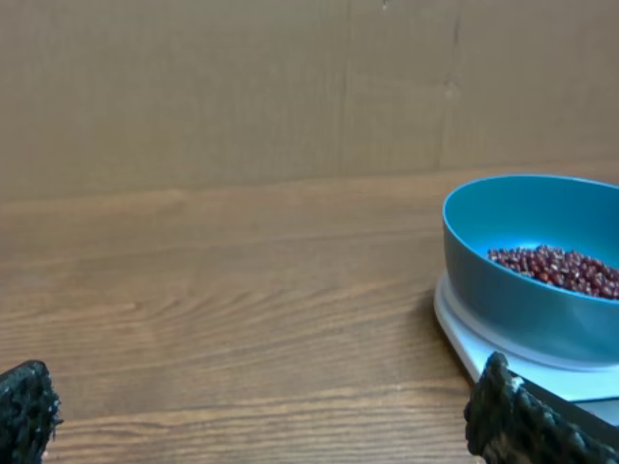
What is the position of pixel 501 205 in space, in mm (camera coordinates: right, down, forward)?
(159, -22, 383)

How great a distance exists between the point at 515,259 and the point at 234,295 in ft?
0.769

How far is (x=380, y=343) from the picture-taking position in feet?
1.149

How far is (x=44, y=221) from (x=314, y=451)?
43.2 centimetres

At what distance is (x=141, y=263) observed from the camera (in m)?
0.439

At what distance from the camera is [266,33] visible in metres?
0.536

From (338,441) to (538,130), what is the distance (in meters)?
0.579

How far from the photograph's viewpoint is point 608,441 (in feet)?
0.219

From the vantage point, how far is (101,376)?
31.0 centimetres

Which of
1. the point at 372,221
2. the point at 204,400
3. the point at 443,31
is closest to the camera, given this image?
the point at 204,400

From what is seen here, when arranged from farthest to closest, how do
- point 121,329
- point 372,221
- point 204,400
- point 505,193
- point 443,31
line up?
point 443,31 > point 372,221 > point 505,193 > point 121,329 > point 204,400

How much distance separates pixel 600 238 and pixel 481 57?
0.334 m

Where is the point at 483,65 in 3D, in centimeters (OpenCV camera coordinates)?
(23.2, -22.3, 61.1)

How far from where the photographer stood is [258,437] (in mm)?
274

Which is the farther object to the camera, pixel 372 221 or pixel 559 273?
pixel 372 221

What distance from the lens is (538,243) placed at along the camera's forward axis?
0.388 metres

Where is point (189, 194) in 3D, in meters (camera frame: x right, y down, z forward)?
(-0.163, -0.050, 0.585)

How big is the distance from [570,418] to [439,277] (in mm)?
365

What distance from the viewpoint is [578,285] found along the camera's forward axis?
0.320 meters

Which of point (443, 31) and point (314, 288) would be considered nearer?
point (314, 288)

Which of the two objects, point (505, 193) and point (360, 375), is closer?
point (360, 375)

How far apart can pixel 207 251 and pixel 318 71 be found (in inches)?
11.03

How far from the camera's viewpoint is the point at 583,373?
0.976 ft
